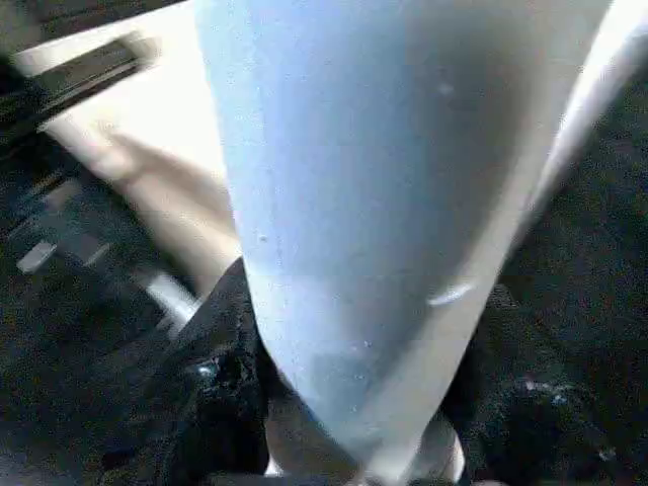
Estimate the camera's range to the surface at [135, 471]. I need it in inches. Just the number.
2.2
